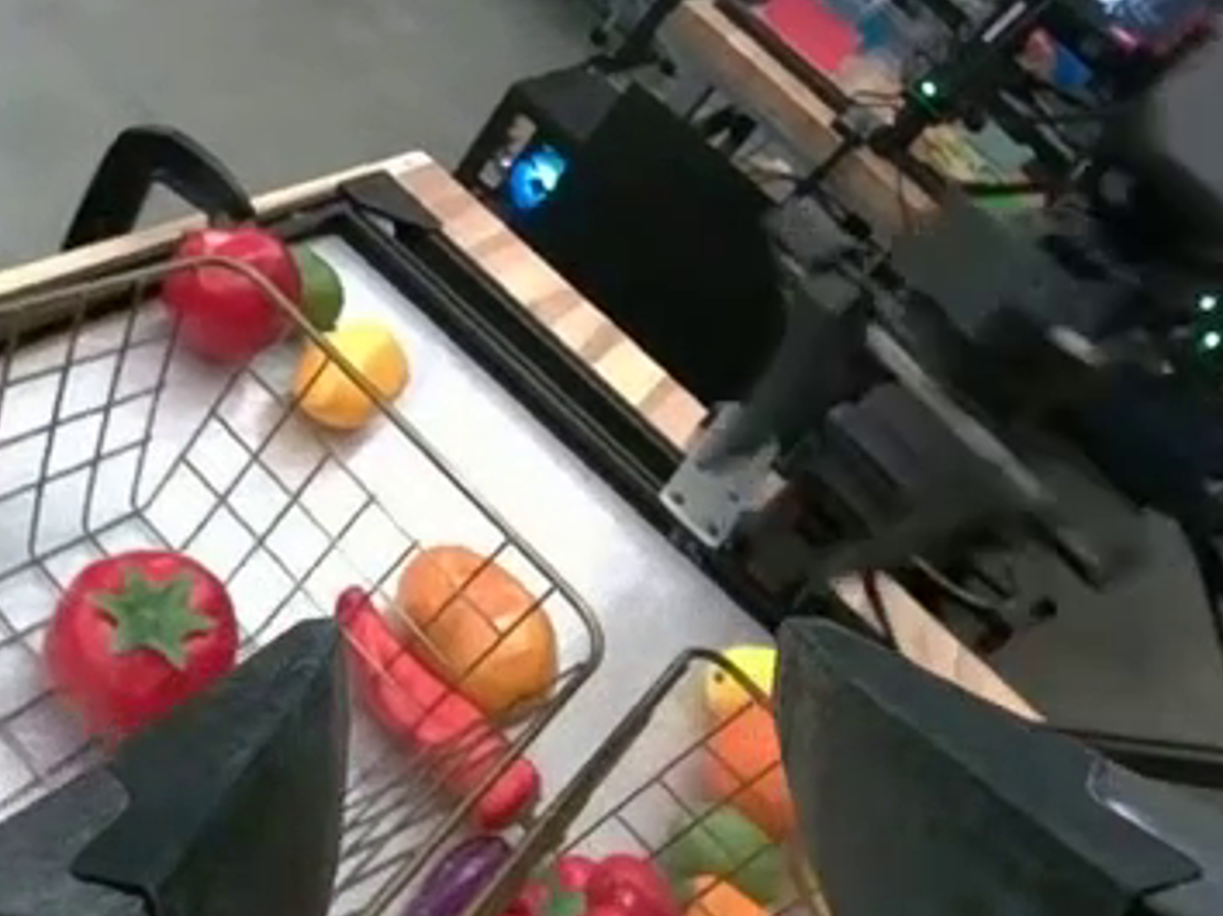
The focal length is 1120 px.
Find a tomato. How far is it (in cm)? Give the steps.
Position in the image: (139, 623)
Edge pixels: (55, 685), (221, 579)
Span in the image = √((221 - 55)² + (685 - 579)²) = 197 px
Actual span ≈ 6.9 cm
Depth = focal length × actual span / span in the image = 1120 × 6.9 / 197 = 39.2 cm
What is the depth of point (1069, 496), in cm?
37.0
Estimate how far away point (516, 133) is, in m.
2.259
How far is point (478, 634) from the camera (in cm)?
50.0
